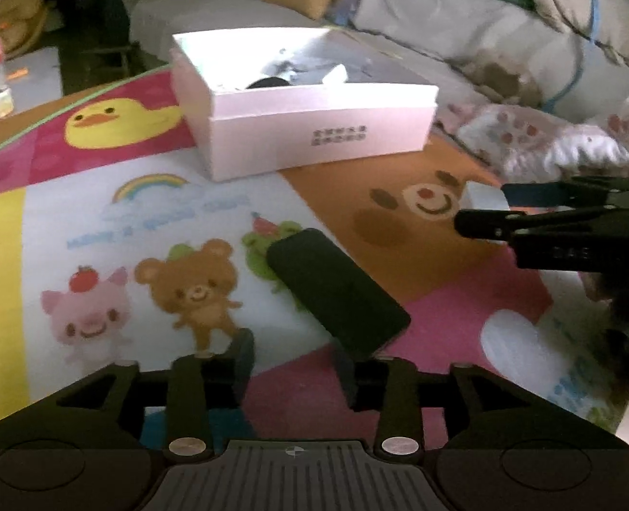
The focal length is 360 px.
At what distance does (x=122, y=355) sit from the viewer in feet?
0.490

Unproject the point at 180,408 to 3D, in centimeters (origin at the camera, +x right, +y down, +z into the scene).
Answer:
(-3.0, 3.4, 7.2)

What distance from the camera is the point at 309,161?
273mm

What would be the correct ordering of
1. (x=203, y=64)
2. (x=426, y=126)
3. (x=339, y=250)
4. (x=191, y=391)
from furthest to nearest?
(x=203, y=64) > (x=426, y=126) > (x=339, y=250) > (x=191, y=391)

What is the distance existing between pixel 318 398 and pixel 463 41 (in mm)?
1077

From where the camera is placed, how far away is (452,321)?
194 mm

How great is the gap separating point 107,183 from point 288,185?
0.136 meters

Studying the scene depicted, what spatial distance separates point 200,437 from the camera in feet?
0.205

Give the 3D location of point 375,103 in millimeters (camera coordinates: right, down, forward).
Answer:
(49, -118, 262)

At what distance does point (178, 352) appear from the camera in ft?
0.516

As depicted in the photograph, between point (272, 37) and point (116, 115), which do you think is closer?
point (116, 115)

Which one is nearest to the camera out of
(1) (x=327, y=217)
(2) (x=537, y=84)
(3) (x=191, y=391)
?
(3) (x=191, y=391)

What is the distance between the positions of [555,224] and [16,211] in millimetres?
342

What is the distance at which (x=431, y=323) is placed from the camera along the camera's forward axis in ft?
0.629

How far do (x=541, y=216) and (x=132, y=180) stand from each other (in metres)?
0.267

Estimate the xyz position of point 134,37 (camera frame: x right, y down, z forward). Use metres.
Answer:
(-0.918, -1.144, 1.452)

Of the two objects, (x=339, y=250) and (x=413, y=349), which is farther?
(x=339, y=250)

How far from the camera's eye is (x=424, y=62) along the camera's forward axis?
32.58 inches

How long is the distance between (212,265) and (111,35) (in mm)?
2150

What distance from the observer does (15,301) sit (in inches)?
5.97

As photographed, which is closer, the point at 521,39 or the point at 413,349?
the point at 413,349

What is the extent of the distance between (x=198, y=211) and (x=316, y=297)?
100 millimetres

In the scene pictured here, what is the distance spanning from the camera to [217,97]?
203 millimetres
